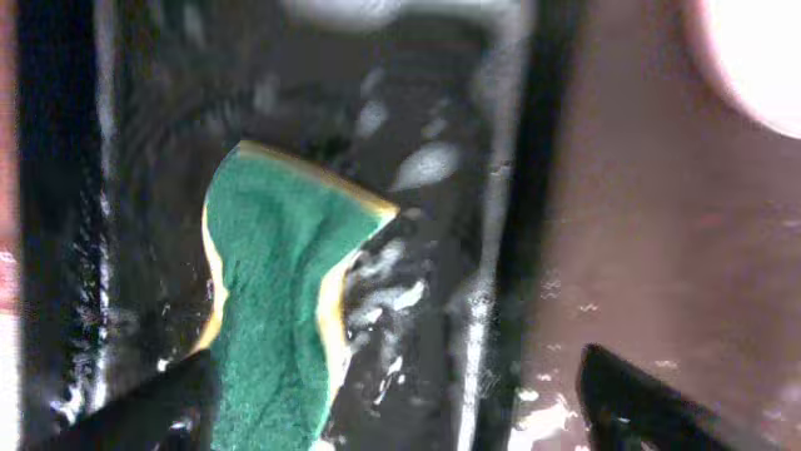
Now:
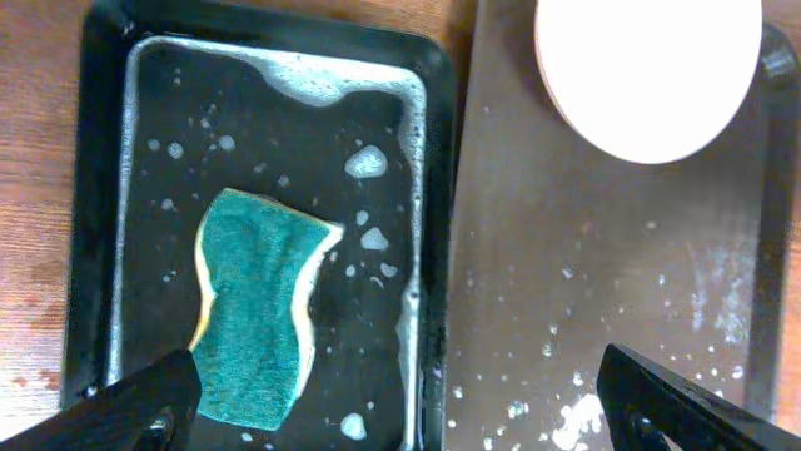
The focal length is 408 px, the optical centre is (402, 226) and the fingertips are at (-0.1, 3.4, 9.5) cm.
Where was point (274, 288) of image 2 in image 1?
[298, 286]
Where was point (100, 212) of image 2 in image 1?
[64, 164]
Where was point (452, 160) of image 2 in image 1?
[555, 124]
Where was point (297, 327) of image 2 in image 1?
[323, 336]
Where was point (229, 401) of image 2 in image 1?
[240, 430]
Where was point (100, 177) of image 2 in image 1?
[61, 119]
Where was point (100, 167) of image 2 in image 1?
[61, 104]
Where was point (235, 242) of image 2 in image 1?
[253, 225]
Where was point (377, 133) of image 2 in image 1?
[447, 78]
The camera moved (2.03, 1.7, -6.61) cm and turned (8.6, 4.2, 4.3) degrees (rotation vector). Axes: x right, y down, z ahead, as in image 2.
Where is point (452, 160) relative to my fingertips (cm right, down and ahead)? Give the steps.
Match in image 1: (555, 124)
Lens distortion: small
Without the rotation = (555, 124) rotated by (-8.6, -4.2, -4.3) degrees = (513, 179)
Shift in x = 513 − 452 = 61 px
Pixels from centre = 513 − 402 = 111 px
Depth = (focal length × move right − pixels from centre × move ahead) / shift = (408 × 2.03 − 111 × (-6.61)) / 61 = (828.24 − (-733.71)) / 61 = 1561.95 / 61 = 25.6 cm
Right of the camera = (x − centre x) × depth / focal length = (452 − 402) × 25.6 / 408 = 3.1 cm
Down from the camera = (y − centre y) × depth / focal length = (160 − 226) × 25.6 / 408 = -4.1 cm
From the fingertips = (right, down, depth) − fingertips = (3.1, -4.1, 25.6) − (-0.1, 3.4, 9.5) = (3.2, -7.5, 16.1) cm
Between the fingers? no
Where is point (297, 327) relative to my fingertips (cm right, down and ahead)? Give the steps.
Match in image 1: (323, 336)
Lens distortion: small
Without the rotation = (323, 336) rotated by (-8.6, -4.2, -4.3) degrees = (298, 415)
Shift in y = 415 − 327 = 88 px
Pixels from centre = 415 − 226 = 189 px
Depth = (focal length × move down − pixels from centre × move ahead) / shift = (408 × 1.7 − 189 × (-6.61)) / 88 = (693.6 − (-1249.29)) / 88 = 1942.89 / 88 = 22.1 cm
Right of the camera = (x − centre x) × depth / focal length = (297 − 402) × 22.1 / 408 = -5.7 cm
Down from the camera = (y − centre y) × depth / focal length = (327 − 226) × 22.1 / 408 = 5.5 cm
From the fingertips = (right, down, depth) − fingertips = (-5.7, 5.5, 22.1) − (-0.1, 3.4, 9.5) = (-5.6, 2.1, 12.6) cm
Between the fingers? no
